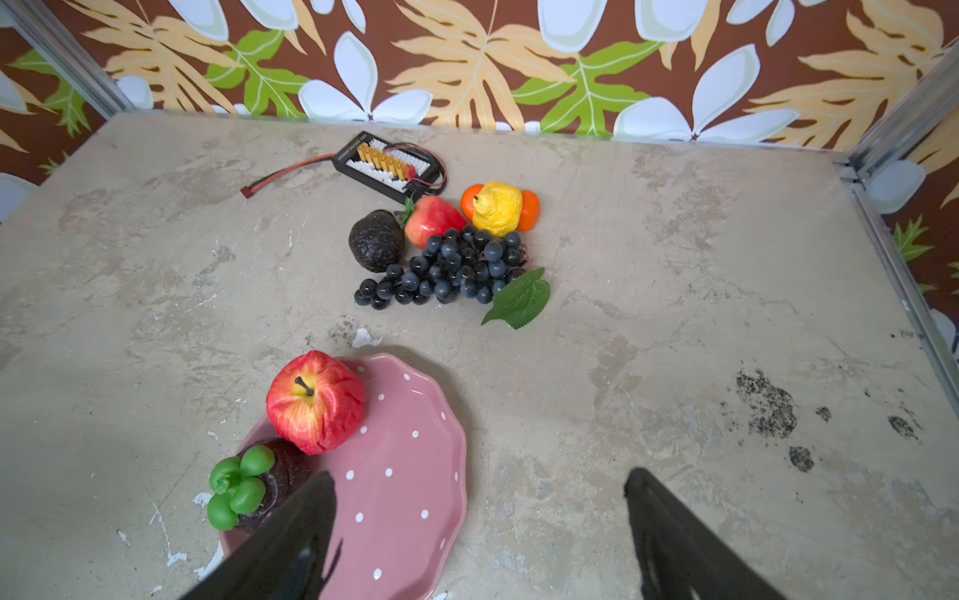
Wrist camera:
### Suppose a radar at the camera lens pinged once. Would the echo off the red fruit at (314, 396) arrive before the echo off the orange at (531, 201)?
yes

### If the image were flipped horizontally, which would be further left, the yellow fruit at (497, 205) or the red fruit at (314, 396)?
the yellow fruit

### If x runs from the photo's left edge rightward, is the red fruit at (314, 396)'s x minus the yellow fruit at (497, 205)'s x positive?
no

